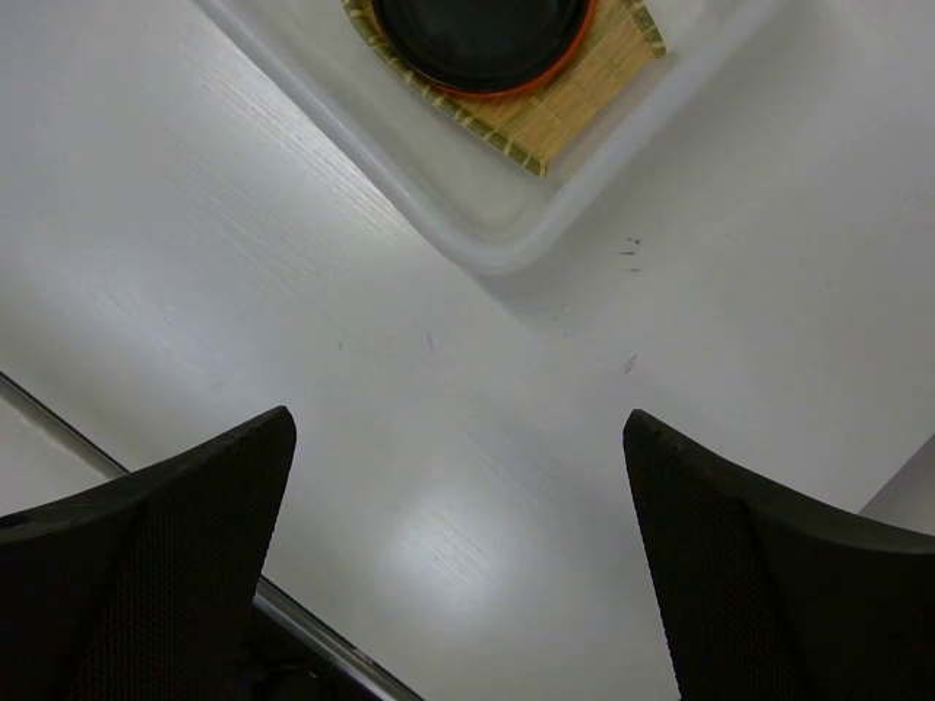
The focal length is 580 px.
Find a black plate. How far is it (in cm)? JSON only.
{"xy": [478, 47], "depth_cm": 39.9}
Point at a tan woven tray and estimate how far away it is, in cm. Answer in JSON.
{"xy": [531, 124], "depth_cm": 41.4}
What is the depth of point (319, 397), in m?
0.465
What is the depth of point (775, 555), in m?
0.072
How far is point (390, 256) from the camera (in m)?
0.453
